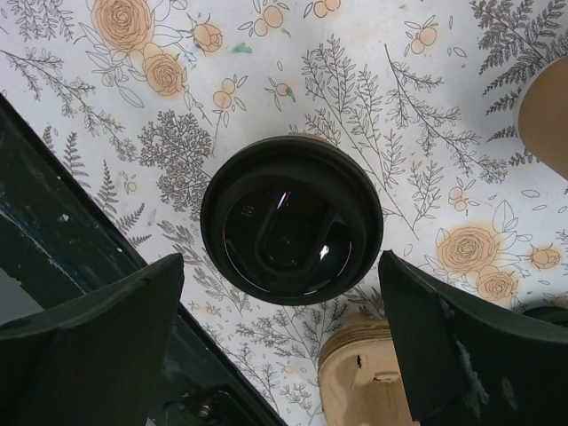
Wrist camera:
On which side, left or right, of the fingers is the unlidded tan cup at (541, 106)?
From what I can see, right.
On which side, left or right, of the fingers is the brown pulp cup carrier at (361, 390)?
From what I can see, right.
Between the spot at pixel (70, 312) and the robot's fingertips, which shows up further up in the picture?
The robot's fingertips are further up in the picture.
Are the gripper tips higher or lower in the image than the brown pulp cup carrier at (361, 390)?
In the image, the gripper tips appear higher than the brown pulp cup carrier at (361, 390).
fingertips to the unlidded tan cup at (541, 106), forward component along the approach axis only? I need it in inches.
The unlidded tan cup at (541, 106): 3.1 inches.
